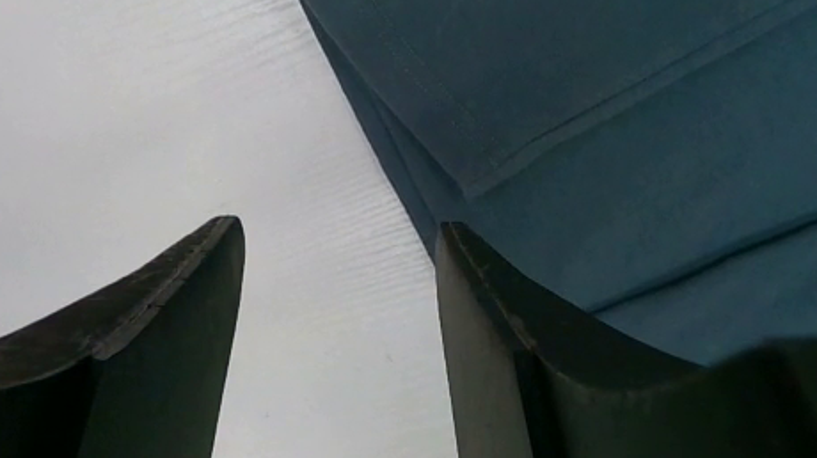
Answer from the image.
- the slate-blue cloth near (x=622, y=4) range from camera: 25 centimeters
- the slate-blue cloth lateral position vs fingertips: 10 centimeters to the right
